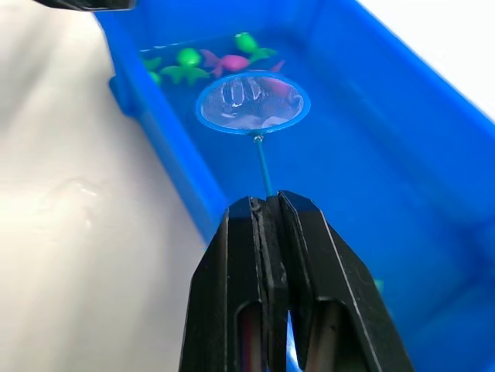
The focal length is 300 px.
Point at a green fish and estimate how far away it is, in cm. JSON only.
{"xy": [246, 43], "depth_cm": 26.8}
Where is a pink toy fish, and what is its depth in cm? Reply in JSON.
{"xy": [230, 62], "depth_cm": 25.4}
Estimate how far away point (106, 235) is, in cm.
18.8
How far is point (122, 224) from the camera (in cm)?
19.3
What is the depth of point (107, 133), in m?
0.22
